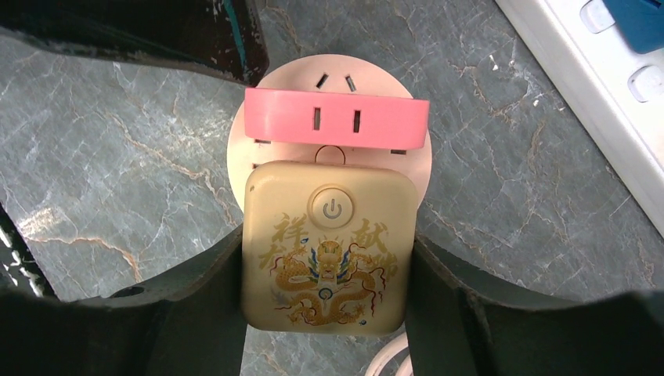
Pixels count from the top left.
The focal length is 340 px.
Q: For the beige cube plug at (330,215), is its width over 4 cm? Reply YES or NO.
A: YES
Q: Where along the depth axis is the round pink socket at (319,72), counting from the camera, in centimetres? Roughly is fine. Tell me briefly.
A: About 16 cm from the camera.
